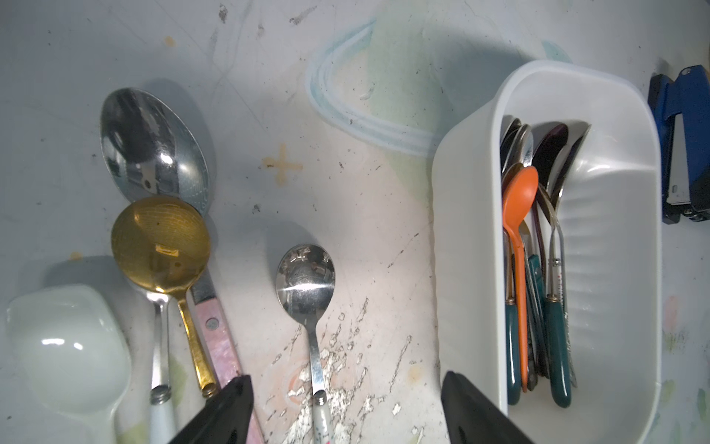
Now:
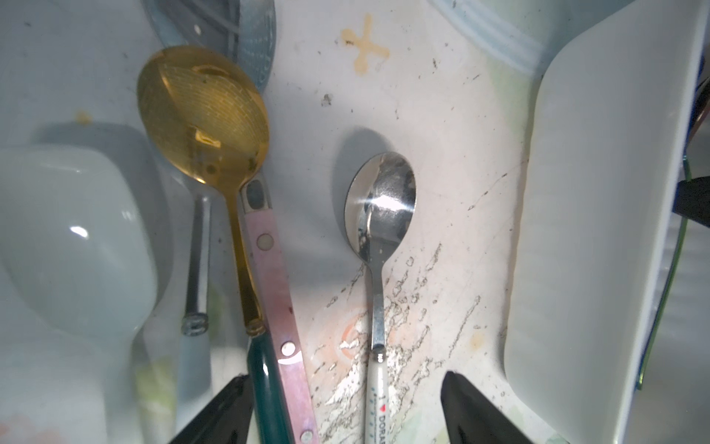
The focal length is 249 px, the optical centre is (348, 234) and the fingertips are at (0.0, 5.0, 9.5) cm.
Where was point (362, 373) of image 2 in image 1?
[310, 415]
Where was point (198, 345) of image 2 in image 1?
[164, 411]
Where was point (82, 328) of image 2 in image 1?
[76, 407]
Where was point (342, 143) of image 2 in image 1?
[273, 236]
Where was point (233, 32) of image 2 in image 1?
[175, 182]
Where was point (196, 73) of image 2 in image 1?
[152, 216]
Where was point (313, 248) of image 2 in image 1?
[255, 319]
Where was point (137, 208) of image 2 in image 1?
[114, 318]
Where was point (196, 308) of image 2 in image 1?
[160, 382]
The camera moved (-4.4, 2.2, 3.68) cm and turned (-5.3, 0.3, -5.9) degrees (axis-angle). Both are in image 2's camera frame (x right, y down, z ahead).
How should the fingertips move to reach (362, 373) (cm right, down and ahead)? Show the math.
Match in image 1: (310, 415)
Lens distortion: small
Without the rotation = (310, 415) rotated by (5.3, -0.3, 5.9) degrees = (295, 378)
Shift in x = 295 - 362 = -67 px
Pixels from centre = 295 - 348 = -53 px
Depth = (focal length * move right - pixels from centre * move ahead) / shift = (249 * (-4.4) - (-53) * 3.68) / (-67) = (-1095.6 - (-195.04)) / (-67) = -900.56 / (-67) = 13.4 cm
Right of the camera ~ 0.8 cm
Down from the camera ~ 6.9 cm
Offset = (right, down, depth) - fingertips = (0.8, 6.9, 13.4) - (0.0, 5.0, 9.5) = (0.8, 1.9, 3.9) cm
Would the fingertips close on that exact spot? no
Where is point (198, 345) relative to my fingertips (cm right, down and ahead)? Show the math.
Match in image 1: (164, 411)
Lens distortion: small
Without the rotation = (164, 411) rotated by (5.3, -0.3, 5.9) degrees = (157, 361)
Shift in x = 157 - 198 = -41 px
Pixels from centre = 157 - 348 = -191 px
Depth = (focal length * move right - pixels from centre * move ahead) / shift = (249 * (-4.4) - (-191) * 3.68) / (-41) = (-1095.6 - (-702.88)) / (-41) = -392.72 / (-41) = 9.6 cm
Right of the camera ~ -5.8 cm
Down from the camera ~ 4.0 cm
Offset = (right, down, depth) - fingertips = (-5.8, 4.0, 9.6) - (0.0, 5.0, 9.5) = (-5.8, -1.0, 0.1) cm
Would the fingertips close on that exact spot? no
